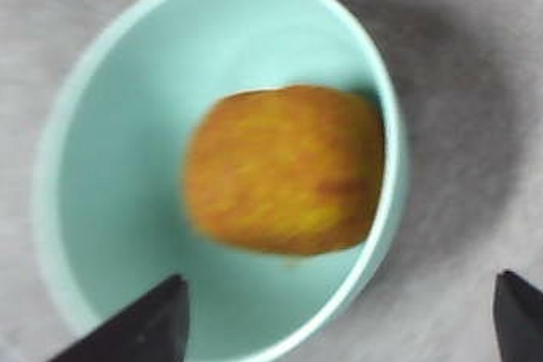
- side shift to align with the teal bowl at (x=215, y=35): Left: 1.7 in.
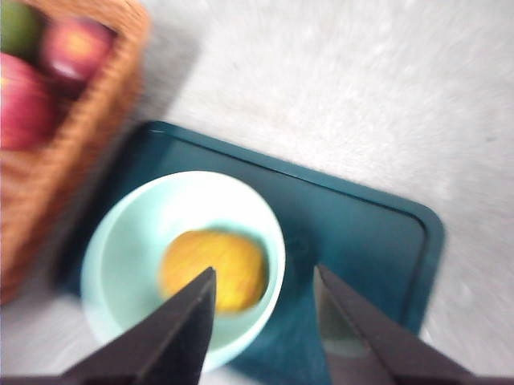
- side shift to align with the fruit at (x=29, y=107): Left: 7.0 in.
